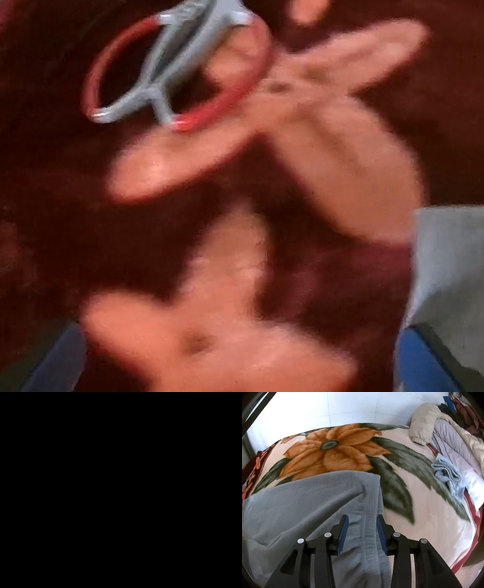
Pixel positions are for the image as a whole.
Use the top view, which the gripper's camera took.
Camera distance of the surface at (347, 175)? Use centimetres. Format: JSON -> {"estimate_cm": 14.9}
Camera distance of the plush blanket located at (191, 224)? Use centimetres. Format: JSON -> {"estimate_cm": 15.5}
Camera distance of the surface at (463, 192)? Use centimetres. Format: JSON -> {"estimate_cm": 13.0}
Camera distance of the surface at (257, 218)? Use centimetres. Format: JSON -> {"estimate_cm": 14.9}
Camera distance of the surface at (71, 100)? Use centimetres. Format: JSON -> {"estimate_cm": 21.2}
